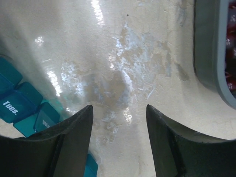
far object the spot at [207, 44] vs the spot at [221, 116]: The spot at [221, 116]
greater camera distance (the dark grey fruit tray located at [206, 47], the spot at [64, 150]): The dark grey fruit tray located at [206, 47]
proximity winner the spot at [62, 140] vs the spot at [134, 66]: The spot at [62, 140]
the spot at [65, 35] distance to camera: 0.171 metres
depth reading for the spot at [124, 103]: 0.199 metres
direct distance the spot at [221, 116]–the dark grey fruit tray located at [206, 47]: 0.131 metres
